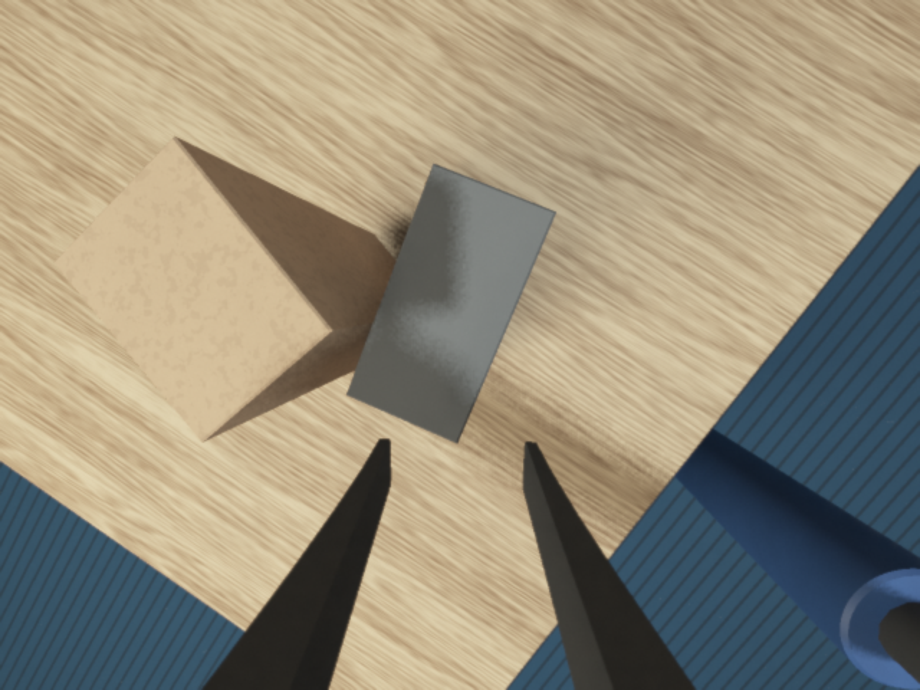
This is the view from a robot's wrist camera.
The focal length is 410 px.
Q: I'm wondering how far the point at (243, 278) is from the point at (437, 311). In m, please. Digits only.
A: 0.060
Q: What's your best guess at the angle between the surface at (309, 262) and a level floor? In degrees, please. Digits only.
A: 90
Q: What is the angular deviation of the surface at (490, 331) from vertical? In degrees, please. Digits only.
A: 90
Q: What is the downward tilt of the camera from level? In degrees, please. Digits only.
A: 81
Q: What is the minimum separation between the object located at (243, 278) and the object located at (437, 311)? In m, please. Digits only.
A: 0.006
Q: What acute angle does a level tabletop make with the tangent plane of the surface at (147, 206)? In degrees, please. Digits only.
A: 0
